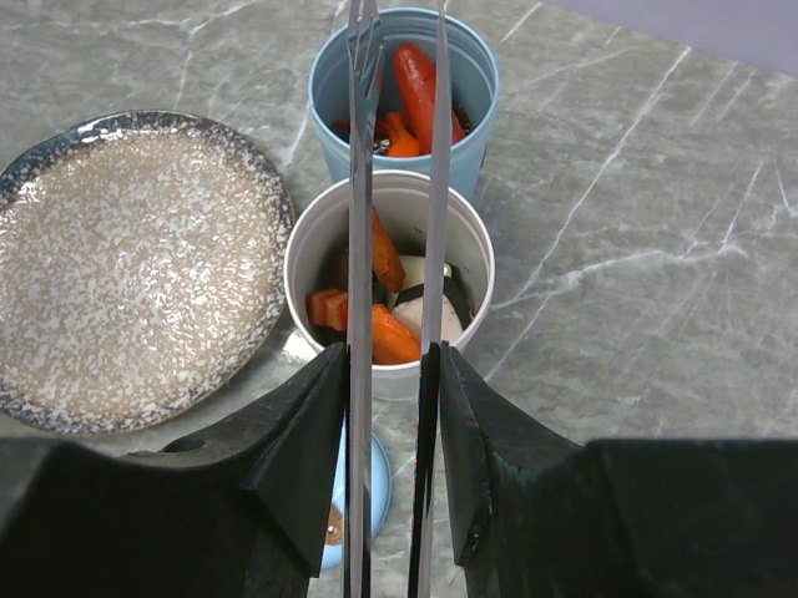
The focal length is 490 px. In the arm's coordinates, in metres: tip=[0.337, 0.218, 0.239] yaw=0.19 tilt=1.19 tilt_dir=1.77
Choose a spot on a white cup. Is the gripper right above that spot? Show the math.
White cup: pixel (400, 192)
Spot straight below the gripper: (410, 415)
Error right in the image ≈ -0.003 m
Error up in the image ≈ 0.108 m
Image right, in the arm's axes = (cos(yaw), sin(yaw)) = (cos(0.19), sin(0.19)) = (0.982, 0.189)
Image up, in the arm's axes = (-sin(yaw), cos(yaw)) = (-0.189, 0.982)
Move = error right × image right + error up × image up = -0.003 × (0.982, 0.189) + 0.108 × (-0.189, 0.982) = (-0.023, 0.105) m
Goal = tip + move = (0.337, 0.218) + (-0.023, 0.105) = (0.314, 0.323) m
Length of the move = √((-0.023)² + 0.105²) = 0.107 m
Lined up (within 0.02 m)? 0.107 ≥ 0.02, so no
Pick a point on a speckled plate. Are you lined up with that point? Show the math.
Speckled plate: pixel (147, 221)
Spot straight below the gripper: (410, 415)
Error right in the image ≈ -0.219 m
Error up in the image ≈ 0.154 m
Image right, in the arm's axes = (cos(yaw), sin(yaw)) = (cos(0.19), sin(0.19)) = (0.982, 0.189)
Image up, in the arm's axes = (-sin(yaw), cos(yaw)) = (-0.189, 0.982)
Move = error right × image right + error up × image up = -0.219 × (0.982, 0.189) + 0.154 × (-0.189, 0.982) = (-0.244, 0.110) m
Goal = tip + move = (0.337, 0.218) + (-0.244, 0.110) = (0.093, 0.328) m
Length of the move = √((-0.244)² + 0.110²) = 0.268 m
Lined up (within 0.02 m)? 0.268 ≥ 0.02, so no
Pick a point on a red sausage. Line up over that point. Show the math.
Red sausage: pixel (414, 69)
Spot straight below the gripper: (410, 415)
Error right in the image ≈ 0.005 m
Error up in the image ≈ 0.200 m
Image right, in the arm's axes = (cos(yaw), sin(yaw)) = (cos(0.19), sin(0.19)) = (0.982, 0.189)
Image up, in the arm's axes = (-sin(yaw), cos(yaw)) = (-0.189, 0.982)
Move = error right × image right + error up × image up = 0.005 × (0.982, 0.189) + 0.200 × (-0.189, 0.982) = (-0.033, 0.197) m
Goal = tip + move = (0.337, 0.218) + (-0.033, 0.197) = (0.304, 0.415) m
Length of the move = √((-0.033)² + 0.197²) = 0.200 m
Lined up already (within 0.02 m)? 0.200 ≥ 0.02, so no
